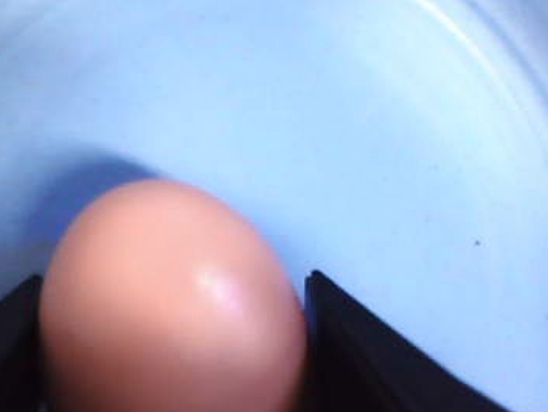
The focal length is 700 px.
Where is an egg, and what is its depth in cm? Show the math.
Pixel: (177, 331)
Edge pixels: (41, 338), (306, 338)
Apparent size = 306 − 41 = 265 px
Real size ≈ 3.9 cm
Depth = focal length × real size / apparent size = 700 × 3.9 / 265 = 10.3 cm
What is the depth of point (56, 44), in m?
0.144
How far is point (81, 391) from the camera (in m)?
0.095
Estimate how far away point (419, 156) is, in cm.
16.4
